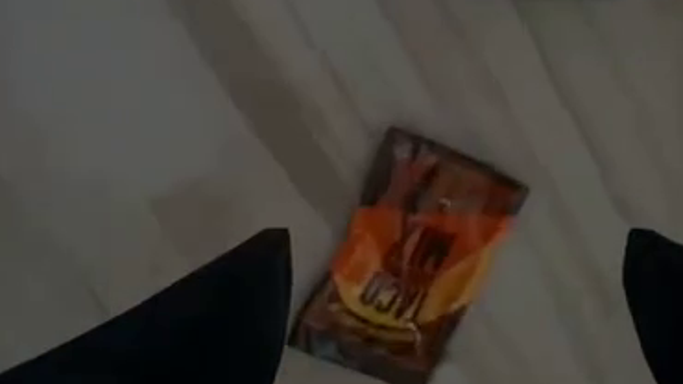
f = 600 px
The actual length of the orange packet is close to twelve centimetres.
The true width of the orange packet is seven centimetres.
From the lens, the orange packet is about thirty centimetres away.
